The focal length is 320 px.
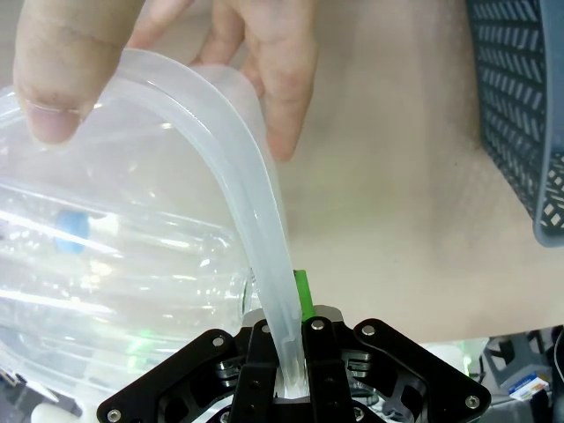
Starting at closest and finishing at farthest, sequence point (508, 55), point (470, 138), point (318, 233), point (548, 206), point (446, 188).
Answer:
point (508, 55) → point (548, 206) → point (470, 138) → point (446, 188) → point (318, 233)

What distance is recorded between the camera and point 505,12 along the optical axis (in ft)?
0.448

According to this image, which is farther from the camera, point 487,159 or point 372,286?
point 372,286

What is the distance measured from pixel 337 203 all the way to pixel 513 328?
1.149 ft

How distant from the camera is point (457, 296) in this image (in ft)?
1.144

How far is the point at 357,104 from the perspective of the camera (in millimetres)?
249

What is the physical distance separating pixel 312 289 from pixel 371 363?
27.8 centimetres

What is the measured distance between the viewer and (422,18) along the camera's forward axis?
7.83 inches

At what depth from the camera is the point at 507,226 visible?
28.7 centimetres

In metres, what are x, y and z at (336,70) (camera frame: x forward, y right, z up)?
(0.236, 0.043, 0.118)

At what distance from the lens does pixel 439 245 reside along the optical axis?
313mm

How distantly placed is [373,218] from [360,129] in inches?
3.61

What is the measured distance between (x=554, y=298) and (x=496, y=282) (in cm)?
13.3

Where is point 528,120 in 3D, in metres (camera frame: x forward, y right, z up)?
(0.149, 0.151, 0.060)

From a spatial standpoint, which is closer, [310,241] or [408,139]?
[408,139]

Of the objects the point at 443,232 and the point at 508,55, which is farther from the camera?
the point at 443,232

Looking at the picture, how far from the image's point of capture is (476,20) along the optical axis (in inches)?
7.19

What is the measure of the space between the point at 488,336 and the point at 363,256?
263mm

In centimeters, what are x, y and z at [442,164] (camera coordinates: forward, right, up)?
(26.4, 14.5, 4.8)

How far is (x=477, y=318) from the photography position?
367 mm

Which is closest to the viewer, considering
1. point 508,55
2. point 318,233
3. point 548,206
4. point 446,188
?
point 508,55

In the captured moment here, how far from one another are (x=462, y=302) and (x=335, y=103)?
0.292m

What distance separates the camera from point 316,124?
26.4 centimetres
